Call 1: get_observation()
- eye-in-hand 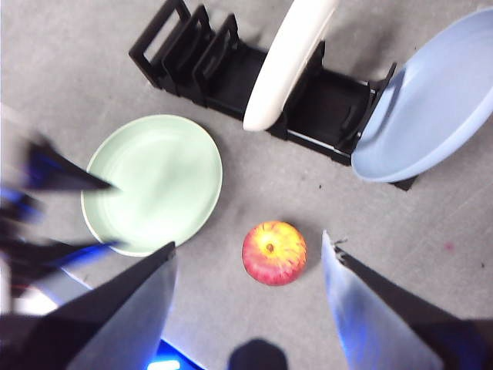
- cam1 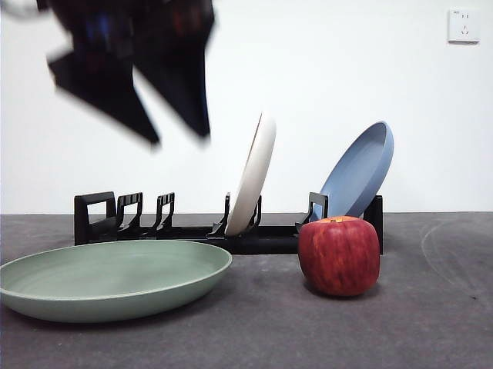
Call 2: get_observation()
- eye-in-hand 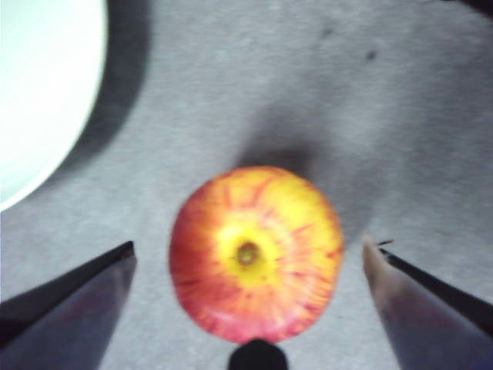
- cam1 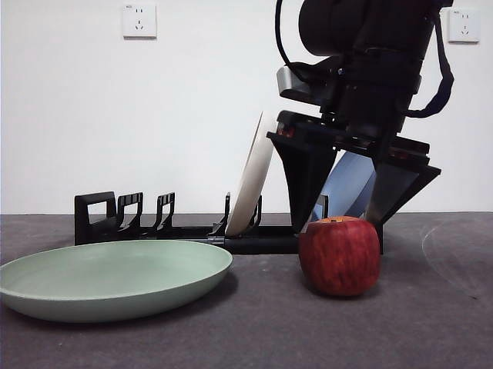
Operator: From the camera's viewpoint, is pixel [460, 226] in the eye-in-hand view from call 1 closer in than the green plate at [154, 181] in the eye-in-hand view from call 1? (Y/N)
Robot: Y.
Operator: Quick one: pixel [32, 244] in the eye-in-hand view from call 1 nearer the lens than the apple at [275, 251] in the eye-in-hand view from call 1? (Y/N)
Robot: Y.
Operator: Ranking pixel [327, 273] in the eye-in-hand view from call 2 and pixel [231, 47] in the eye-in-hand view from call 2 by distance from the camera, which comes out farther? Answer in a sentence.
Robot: Pixel [231, 47] in the eye-in-hand view from call 2 is the more distant one.
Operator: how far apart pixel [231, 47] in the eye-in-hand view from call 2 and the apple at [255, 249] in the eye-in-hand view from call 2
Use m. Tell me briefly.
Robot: Around 0.107 metres, point to point.
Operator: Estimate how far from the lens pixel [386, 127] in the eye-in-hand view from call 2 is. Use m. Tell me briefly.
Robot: 0.176 metres from the camera.
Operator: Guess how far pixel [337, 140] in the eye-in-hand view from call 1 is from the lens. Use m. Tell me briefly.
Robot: 0.446 metres.
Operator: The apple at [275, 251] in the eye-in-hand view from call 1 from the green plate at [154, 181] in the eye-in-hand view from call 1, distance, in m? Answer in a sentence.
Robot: I'd say 0.213 metres.
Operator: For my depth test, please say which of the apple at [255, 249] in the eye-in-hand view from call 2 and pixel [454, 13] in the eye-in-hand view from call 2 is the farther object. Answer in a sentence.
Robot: Pixel [454, 13] in the eye-in-hand view from call 2 is further away.
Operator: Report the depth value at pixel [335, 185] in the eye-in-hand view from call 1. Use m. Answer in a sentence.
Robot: The camera is 0.439 metres from pixel [335, 185] in the eye-in-hand view from call 1.
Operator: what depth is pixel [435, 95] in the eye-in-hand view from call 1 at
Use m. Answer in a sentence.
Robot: I'd say 0.370 metres.
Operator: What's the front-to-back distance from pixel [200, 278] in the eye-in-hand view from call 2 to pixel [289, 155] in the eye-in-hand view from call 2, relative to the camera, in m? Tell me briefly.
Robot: About 0.054 metres.
